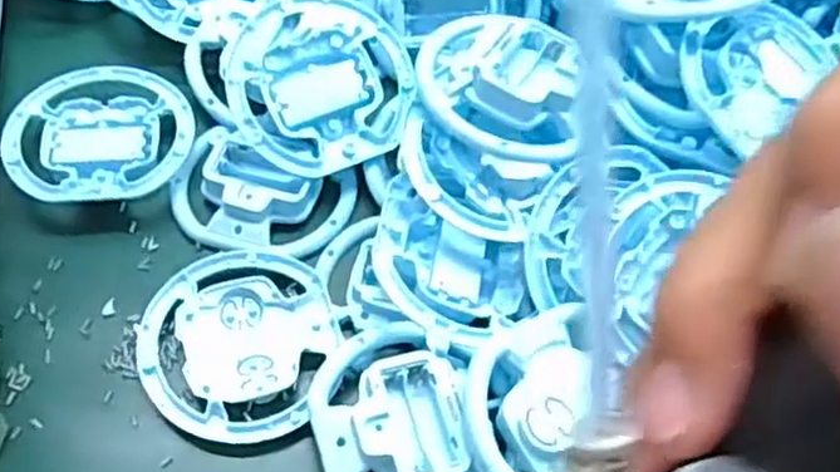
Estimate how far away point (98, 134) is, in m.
0.484
